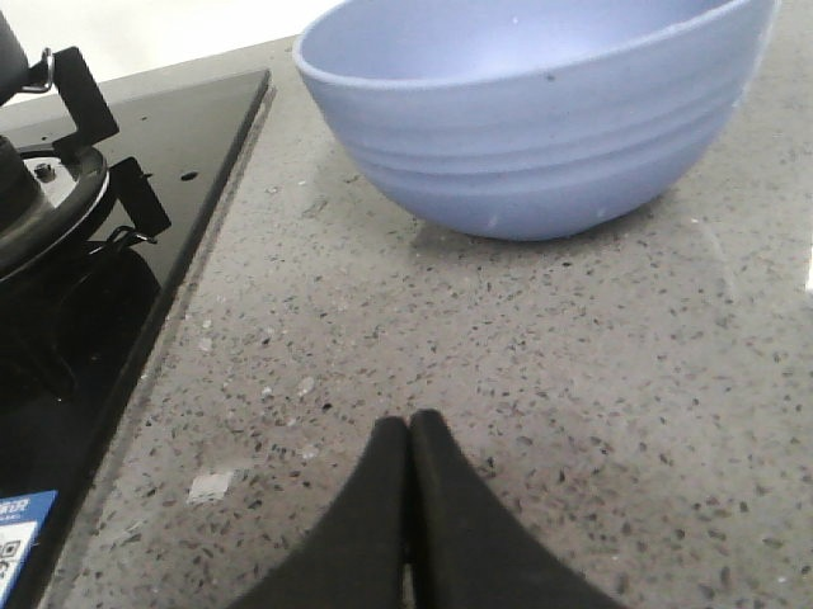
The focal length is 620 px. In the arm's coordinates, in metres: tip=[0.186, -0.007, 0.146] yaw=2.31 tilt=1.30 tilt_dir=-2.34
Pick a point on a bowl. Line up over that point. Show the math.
Bowl: at (534, 114)
Spot straight below the gripper: (449, 549)
Offset right in the picture ≈ 0.038 m
Offset up in the picture ≈ 0.067 m
Picture right, in the arm's axes = (cos(yaw), sin(yaw)) = (cos(2.31), sin(2.31)) = (-0.674, 0.739)
Picture up, in the arm's axes = (-sin(yaw), cos(yaw)) = (-0.739, -0.674)
Move = offset right × picture right + offset up × picture up = 0.038 × (-0.674, 0.739) + 0.067 × (-0.739, -0.674) = (-0.075, -0.017) m
Goal = tip + move = (0.186, -0.007) + (-0.075, -0.017) = (0.111, -0.024) m
Length of the move = √((-0.075)² + (-0.017)²) = 0.077 m
Lined up already (within 0.02 m)? 0.077 ≥ 0.02, so no
